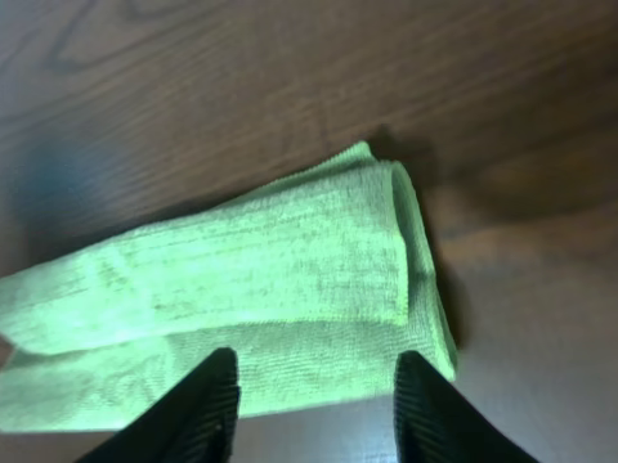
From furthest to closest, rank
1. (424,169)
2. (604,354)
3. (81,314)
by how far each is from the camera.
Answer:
(81,314) > (424,169) > (604,354)

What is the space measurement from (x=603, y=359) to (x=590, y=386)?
0.01m

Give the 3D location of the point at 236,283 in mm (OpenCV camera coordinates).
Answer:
(-36, 26, 206)

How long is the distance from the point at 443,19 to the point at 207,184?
6.04 inches

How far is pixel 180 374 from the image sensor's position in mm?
228

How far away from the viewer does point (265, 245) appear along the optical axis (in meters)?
0.19

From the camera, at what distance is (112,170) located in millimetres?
292

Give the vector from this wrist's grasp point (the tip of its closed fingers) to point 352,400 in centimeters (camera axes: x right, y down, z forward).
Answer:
(1.9, 4.5, 10.1)

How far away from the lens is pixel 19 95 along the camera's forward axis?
0.36 meters

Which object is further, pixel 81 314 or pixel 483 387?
pixel 81 314

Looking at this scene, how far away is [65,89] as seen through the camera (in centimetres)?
32.8

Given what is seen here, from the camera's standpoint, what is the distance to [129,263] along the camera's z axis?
23.3cm

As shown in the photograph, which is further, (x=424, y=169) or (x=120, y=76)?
(x=120, y=76)

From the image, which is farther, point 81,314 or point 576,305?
point 81,314

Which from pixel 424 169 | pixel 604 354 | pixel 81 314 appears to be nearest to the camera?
pixel 604 354

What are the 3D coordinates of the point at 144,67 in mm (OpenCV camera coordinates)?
(-113, -113, 287)

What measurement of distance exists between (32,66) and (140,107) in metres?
0.15

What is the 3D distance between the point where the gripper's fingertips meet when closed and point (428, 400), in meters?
0.03

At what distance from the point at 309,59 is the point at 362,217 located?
10.8 cm

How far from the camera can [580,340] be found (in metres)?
0.16

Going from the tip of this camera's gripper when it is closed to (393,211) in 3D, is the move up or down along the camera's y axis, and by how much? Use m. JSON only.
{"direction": "up", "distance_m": 0.042}

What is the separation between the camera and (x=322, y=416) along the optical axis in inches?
7.98

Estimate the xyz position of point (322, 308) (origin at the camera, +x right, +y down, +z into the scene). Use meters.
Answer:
(0.006, 0.034, 0.187)

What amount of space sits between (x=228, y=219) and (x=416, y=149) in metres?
0.10

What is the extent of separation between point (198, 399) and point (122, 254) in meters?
0.19

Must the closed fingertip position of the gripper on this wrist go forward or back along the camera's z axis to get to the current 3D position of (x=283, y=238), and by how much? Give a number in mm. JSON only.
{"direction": "forward", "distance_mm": 93}

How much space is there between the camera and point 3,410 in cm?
28.0
